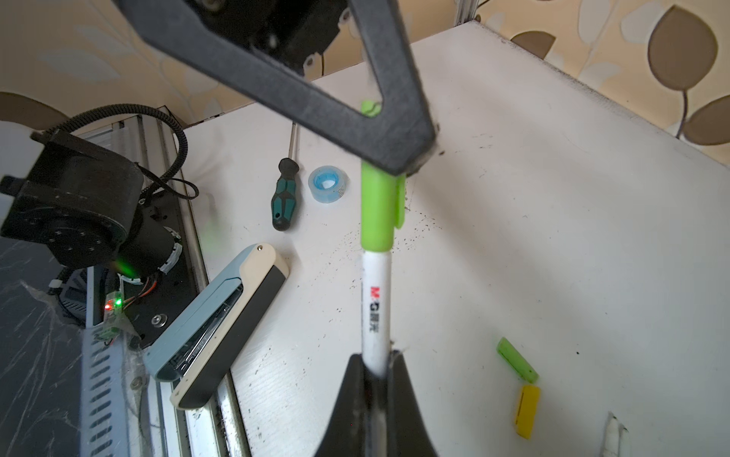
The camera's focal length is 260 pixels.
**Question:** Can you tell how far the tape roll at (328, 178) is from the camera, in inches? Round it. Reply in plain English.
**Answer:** The tape roll at (328, 178) lies at roughly 15 in from the camera.

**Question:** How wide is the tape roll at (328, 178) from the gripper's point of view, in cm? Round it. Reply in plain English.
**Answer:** The true width of the tape roll at (328, 178) is 5 cm.

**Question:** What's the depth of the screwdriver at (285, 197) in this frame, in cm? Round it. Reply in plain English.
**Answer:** From the viewpoint of this photo, the screwdriver at (285, 197) is 33 cm away.

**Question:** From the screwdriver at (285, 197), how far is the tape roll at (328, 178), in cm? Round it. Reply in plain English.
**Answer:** The distance separating the screwdriver at (285, 197) and the tape roll at (328, 178) is roughly 7 cm.

